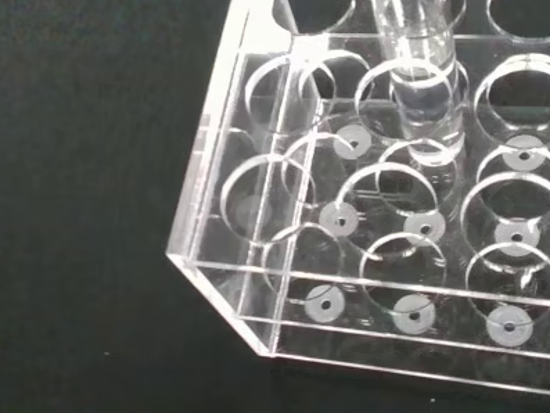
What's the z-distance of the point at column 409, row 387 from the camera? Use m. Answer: Estimated at 0.218 meters.
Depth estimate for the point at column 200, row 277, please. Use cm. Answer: 17.6 centimeters from the camera.
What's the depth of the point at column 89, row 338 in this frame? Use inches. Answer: 9.6 inches.
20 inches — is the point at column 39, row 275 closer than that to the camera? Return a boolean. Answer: True
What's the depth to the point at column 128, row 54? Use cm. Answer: I'd estimate 28.4 centimeters.
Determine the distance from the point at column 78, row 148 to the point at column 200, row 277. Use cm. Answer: Estimated: 11.2 centimeters.
